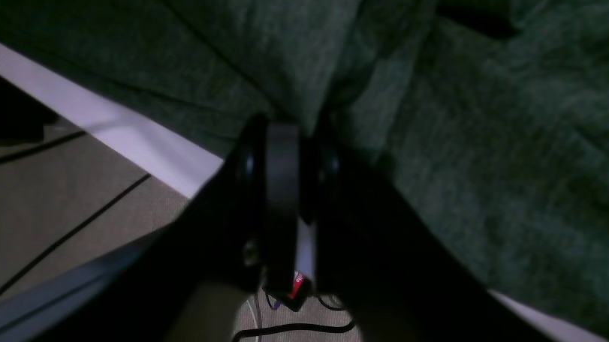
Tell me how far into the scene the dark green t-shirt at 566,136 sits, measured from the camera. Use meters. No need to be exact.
0.11 meters or so.
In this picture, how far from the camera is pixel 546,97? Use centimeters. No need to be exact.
Roughly 11 centimeters from the viewpoint.
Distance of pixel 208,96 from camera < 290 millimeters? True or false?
true
